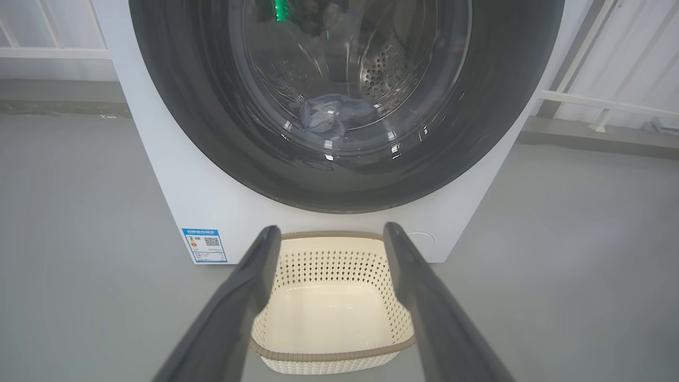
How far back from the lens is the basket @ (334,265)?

55.0 centimeters

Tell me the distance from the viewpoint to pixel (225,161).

36.4 centimeters

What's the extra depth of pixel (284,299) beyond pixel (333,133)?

9.8 centimeters

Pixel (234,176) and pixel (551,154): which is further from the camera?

Pixel (551,154)

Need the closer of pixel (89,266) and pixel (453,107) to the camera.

Pixel (453,107)

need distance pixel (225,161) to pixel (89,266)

46.7 centimeters

